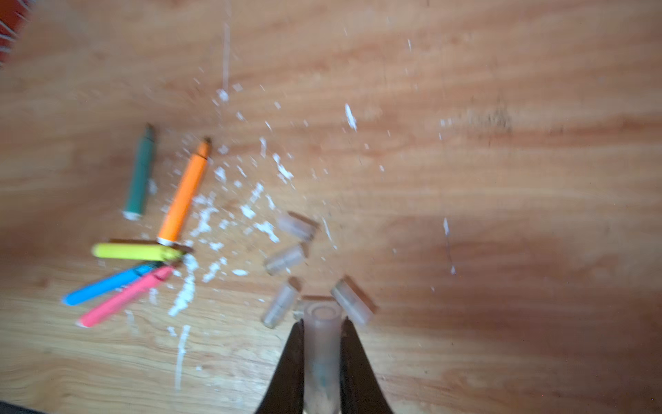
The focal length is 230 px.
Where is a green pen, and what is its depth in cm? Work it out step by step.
Location: (140, 175)
Opposite edges: (131, 220), (152, 126)
Apparent size = sqrt((152 - 131)^2 + (220 - 126)^2) = 96 px
Actual size ≈ 12.5 cm
Depth = focal length * actual size / apparent size = 230 * 12.5 / 96 = 29.9 cm
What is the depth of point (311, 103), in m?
0.268
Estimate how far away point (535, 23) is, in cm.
23.1
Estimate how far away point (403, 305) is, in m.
0.189
